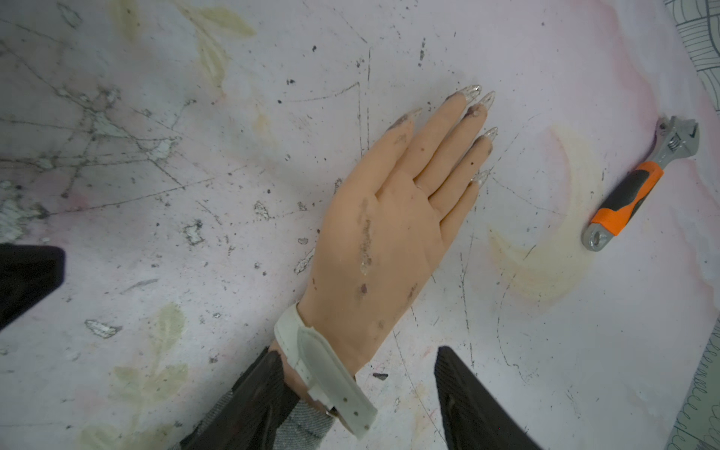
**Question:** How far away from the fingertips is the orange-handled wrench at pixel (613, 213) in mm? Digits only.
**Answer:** 291

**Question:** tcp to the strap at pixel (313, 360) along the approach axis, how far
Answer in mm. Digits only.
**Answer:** 14

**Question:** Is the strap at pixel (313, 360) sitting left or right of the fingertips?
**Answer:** left

